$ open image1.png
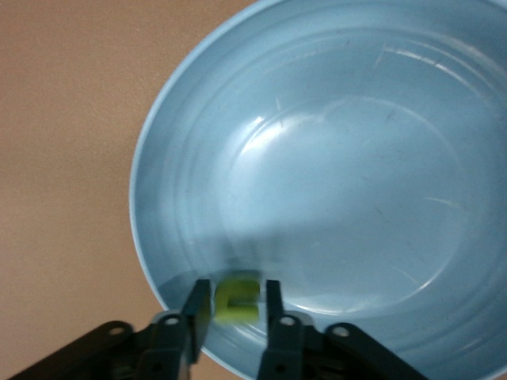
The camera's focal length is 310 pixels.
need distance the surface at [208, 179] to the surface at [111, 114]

6.2 cm

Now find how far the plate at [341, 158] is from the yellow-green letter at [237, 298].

8.4 cm

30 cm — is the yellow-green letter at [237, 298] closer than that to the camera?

Yes

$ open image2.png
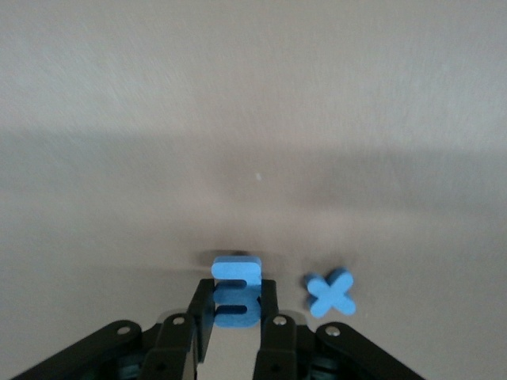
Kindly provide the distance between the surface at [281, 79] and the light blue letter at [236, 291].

10.4 cm

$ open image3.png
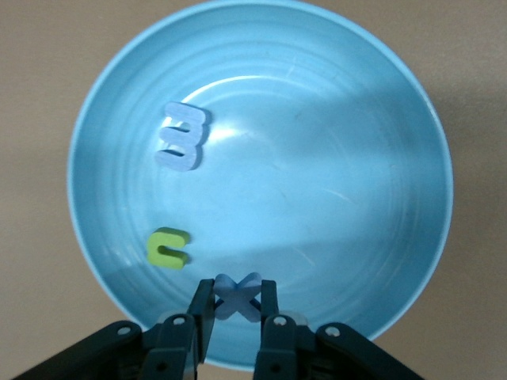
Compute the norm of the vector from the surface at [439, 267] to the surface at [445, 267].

0.4 cm

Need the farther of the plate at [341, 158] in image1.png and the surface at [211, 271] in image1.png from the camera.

The surface at [211, 271] in image1.png

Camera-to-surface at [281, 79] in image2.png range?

14.7 cm

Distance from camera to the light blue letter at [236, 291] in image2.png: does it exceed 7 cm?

Yes

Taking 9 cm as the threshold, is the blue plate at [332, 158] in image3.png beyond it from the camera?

Yes

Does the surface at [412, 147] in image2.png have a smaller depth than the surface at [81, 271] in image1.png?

Yes

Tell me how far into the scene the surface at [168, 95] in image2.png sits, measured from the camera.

14.9 cm

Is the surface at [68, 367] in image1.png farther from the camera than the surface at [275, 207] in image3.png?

No

